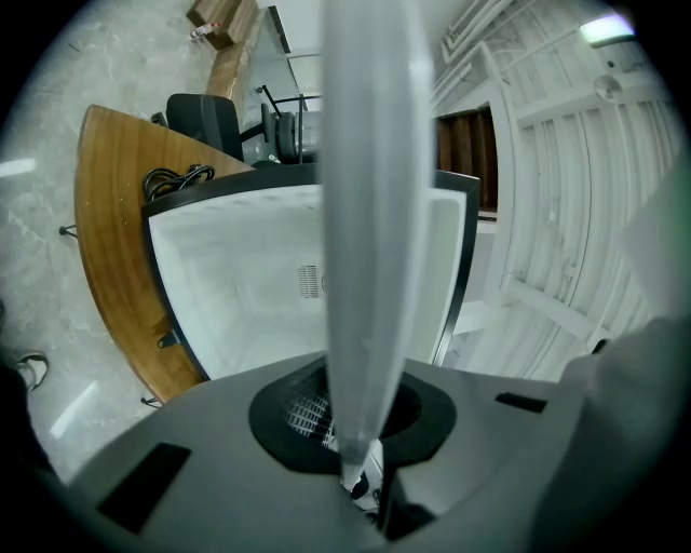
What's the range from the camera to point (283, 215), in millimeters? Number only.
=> 332
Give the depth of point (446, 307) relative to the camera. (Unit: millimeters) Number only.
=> 197
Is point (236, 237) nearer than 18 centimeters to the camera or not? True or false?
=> false
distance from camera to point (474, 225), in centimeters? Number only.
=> 16.2
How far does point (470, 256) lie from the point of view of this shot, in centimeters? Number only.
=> 17.8
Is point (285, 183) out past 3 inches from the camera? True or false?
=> true
